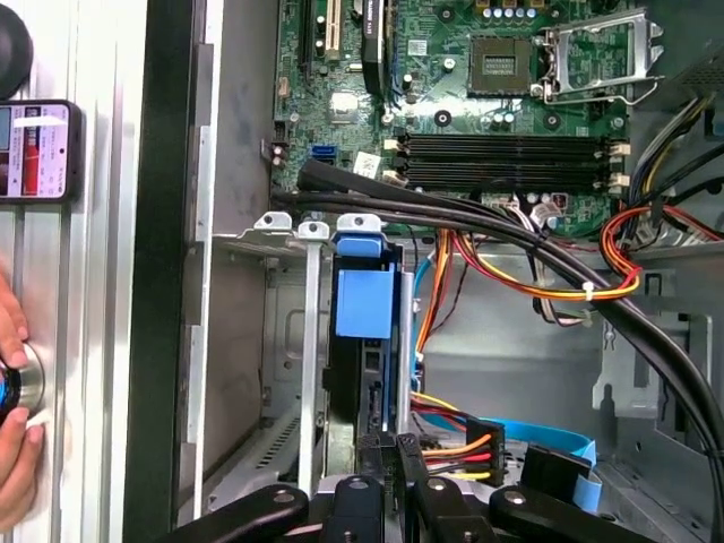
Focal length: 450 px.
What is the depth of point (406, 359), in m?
0.183
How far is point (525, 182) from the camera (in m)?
0.301
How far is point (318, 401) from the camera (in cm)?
18.0
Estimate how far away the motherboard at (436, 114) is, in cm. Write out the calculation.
Actual size ≈ 24.4 cm
Edges: (275, 110), (627, 119)
Size in pixels = √((627 - 275)² + (119 - 110)²) = 352 px
Distance from the camera = focal length × actual size / size in pixels = 450 × 24.4 / 352 = 31.2 cm
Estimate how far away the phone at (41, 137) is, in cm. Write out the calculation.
Actual size ≈ 7.8 cm
Edges: (41, 101), (41, 201)
Size in pixels = 201 - 101 = 100 px
Distance from the camera = focal length × actual size / size in pixels = 450 × 7.8 / 100 = 35.1 cm
